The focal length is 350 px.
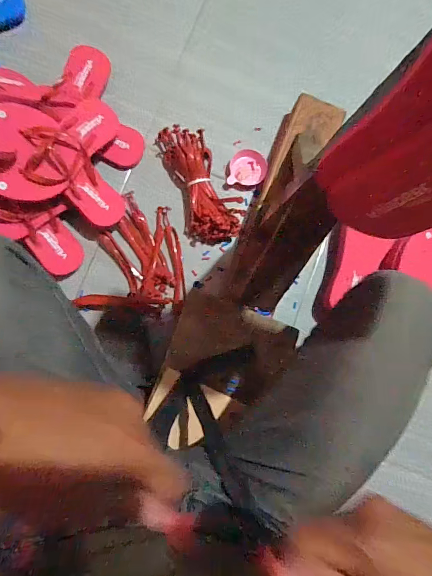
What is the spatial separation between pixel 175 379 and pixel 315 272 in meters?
0.343

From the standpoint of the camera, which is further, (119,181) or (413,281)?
(119,181)

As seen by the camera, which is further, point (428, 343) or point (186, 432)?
point (186, 432)

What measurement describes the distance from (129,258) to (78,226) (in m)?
0.104

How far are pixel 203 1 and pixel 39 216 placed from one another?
0.557m

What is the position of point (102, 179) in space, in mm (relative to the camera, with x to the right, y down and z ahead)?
(-200, -191, 611)

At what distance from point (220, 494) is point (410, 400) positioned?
23.7 cm

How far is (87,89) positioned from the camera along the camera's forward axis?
2.069ft

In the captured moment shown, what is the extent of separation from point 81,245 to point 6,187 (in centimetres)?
14.7

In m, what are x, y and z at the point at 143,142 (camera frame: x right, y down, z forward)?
(-0.138, -0.277, 0.657)

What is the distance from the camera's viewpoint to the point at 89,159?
1.918 ft

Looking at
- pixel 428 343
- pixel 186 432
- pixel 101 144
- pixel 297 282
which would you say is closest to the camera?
pixel 428 343

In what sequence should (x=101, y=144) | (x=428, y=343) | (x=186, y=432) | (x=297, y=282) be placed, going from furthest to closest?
(x=297, y=282)
(x=101, y=144)
(x=186, y=432)
(x=428, y=343)

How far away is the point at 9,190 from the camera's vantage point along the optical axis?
0.519 m

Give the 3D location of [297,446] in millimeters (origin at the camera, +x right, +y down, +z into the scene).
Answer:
(96, 188, 411)

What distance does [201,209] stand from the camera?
2.028 ft

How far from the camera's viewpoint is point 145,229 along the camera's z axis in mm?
639

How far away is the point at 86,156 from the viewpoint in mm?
581

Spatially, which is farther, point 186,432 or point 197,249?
point 197,249

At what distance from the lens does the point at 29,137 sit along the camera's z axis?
0.531m

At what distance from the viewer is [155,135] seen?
0.662 metres

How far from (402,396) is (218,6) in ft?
2.615

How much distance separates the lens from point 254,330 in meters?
0.564
